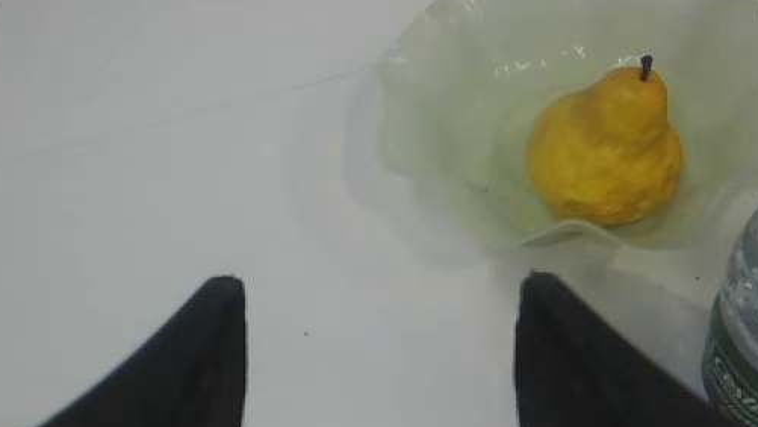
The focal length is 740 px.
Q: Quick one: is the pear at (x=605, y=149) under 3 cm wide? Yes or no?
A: no
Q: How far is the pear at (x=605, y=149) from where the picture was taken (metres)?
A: Estimated at 0.346 m.
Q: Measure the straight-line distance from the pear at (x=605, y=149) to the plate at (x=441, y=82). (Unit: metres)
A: Somewhere around 0.127 m.
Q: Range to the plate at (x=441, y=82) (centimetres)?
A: Looks like 44.8 cm.
